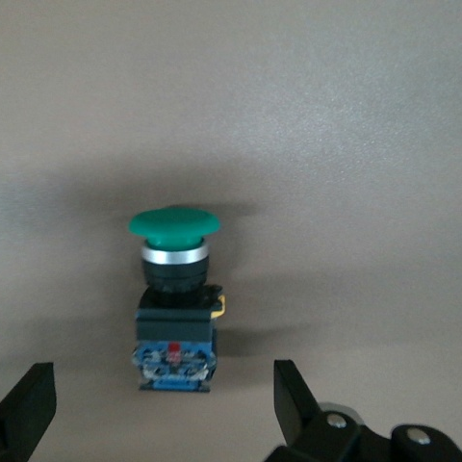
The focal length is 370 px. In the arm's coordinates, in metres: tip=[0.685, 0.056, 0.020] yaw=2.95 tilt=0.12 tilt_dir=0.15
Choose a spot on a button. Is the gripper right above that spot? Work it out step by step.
Button: at (172, 318)
Where the gripper would land: (164, 368)
Gap right in the image ≈ 0.005 m
Gap up in the image ≈ 0.025 m
Image right, in the arm's axes = (cos(yaw), sin(yaw)) = (cos(2.95), sin(2.95)) = (-0.982, 0.190)
Image up, in the arm's axes = (-sin(yaw), cos(yaw)) = (-0.190, -0.982)
Move = gap right × image right + gap up × image up = 0.005 × (-0.982, 0.190) + 0.025 × (-0.190, -0.982) = (-0.010, -0.024) m
Target = tip + move = (0.685, 0.056) + (-0.010, -0.024) = (0.675, 0.032) m
Distance to move = √((-0.010)² + (-0.024)²) = 0.026 m
Lined up (within 0.02 m)? 0.026 ≥ 0.02, so no
